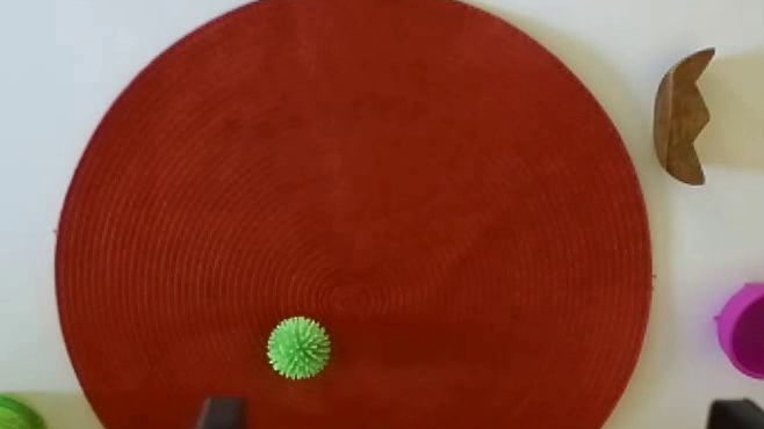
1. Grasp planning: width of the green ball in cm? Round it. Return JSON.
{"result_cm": 4}
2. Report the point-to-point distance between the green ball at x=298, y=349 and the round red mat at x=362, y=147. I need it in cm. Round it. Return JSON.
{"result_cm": 13}
